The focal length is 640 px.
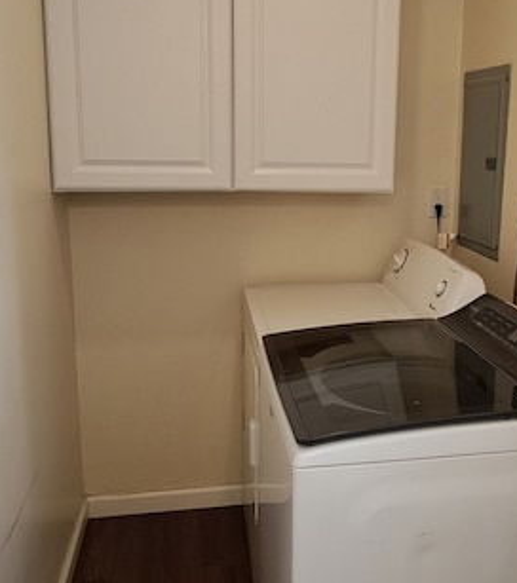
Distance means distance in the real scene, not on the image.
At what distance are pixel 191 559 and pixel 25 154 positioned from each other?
61.3 inches

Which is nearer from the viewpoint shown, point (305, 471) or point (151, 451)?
point (305, 471)

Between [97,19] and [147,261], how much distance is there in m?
0.88

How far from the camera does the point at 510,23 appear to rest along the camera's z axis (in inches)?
81.4

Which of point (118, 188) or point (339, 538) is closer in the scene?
point (339, 538)

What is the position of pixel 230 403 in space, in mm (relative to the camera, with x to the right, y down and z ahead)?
(-111, 452, 2622)

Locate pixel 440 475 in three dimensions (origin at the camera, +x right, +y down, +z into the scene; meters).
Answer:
(0.36, 0.36, 1.27)

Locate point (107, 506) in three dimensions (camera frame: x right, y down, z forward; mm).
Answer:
(-612, 868, 2648)

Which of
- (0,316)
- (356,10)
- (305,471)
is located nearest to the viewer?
(305,471)

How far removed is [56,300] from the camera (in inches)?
83.3

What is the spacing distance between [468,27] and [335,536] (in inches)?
77.3

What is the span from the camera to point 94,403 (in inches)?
100

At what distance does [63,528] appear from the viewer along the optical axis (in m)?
2.22

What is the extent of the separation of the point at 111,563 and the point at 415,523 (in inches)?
58.9

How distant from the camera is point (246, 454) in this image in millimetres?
2363

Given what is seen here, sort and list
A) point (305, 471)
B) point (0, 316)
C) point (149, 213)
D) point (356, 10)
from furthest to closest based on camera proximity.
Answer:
point (149, 213), point (356, 10), point (0, 316), point (305, 471)

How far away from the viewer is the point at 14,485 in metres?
1.58

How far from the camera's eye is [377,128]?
2119 millimetres

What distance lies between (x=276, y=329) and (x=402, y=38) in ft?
4.22

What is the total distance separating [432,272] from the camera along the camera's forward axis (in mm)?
2110

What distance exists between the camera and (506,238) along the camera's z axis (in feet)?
7.08

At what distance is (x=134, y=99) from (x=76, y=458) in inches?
53.9

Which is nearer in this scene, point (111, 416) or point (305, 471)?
point (305, 471)
